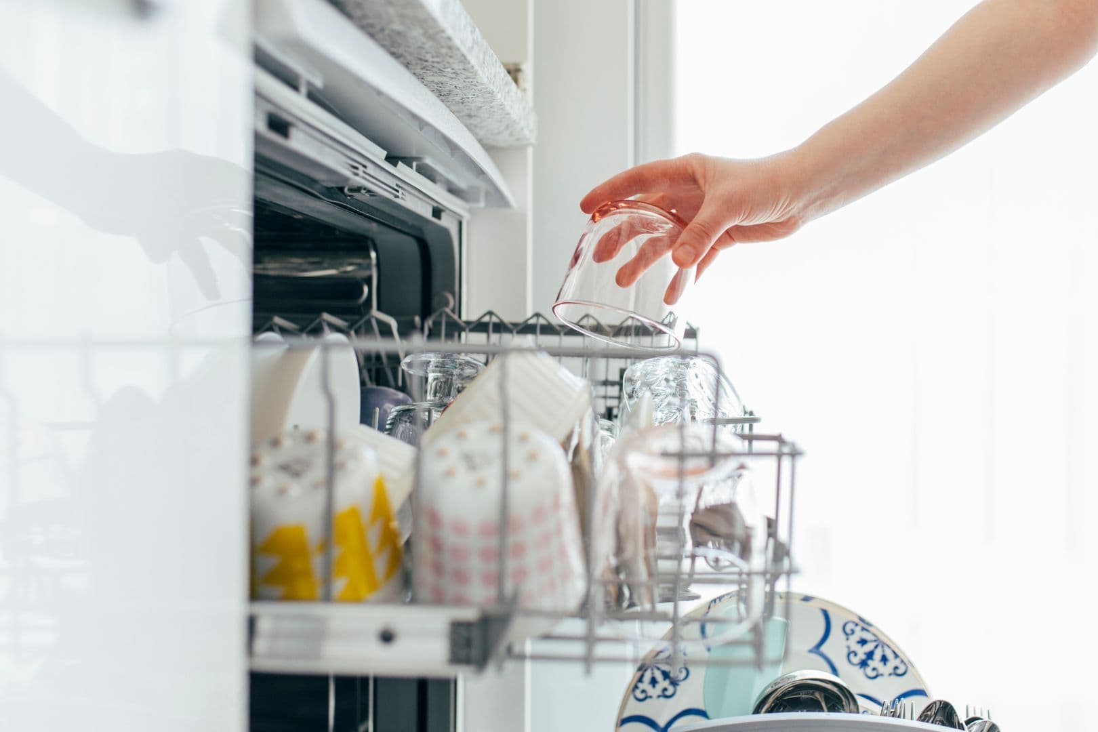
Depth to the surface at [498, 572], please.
~32.6 cm
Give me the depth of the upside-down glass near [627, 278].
~59.0 cm
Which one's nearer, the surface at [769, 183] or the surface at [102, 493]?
the surface at [102, 493]
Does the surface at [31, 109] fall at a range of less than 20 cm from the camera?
no
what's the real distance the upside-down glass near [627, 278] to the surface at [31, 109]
~36.6 cm
